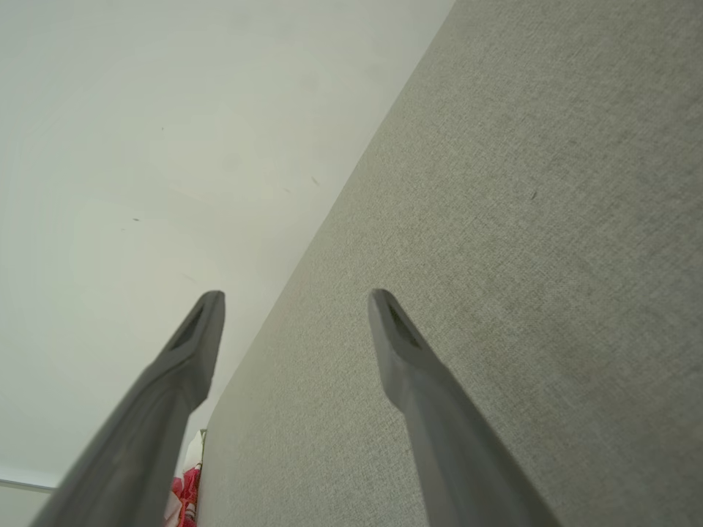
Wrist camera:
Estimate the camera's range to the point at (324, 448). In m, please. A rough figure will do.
Measured from the camera, the point at (324, 448) is 0.25 m away.
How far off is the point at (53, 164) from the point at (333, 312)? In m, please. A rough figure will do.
The point at (53, 164) lies at a distance from the point at (333, 312) of about 0.51 m.
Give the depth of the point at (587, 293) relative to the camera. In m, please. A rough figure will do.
Measured from the camera, the point at (587, 293) is 0.15 m away.
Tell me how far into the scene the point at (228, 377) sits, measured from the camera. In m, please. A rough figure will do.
Seen from the camera, the point at (228, 377) lies at a depth of 0.78 m.
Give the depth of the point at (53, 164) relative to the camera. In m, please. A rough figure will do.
Along the camera's viewing axis, the point at (53, 164) is 0.48 m out.
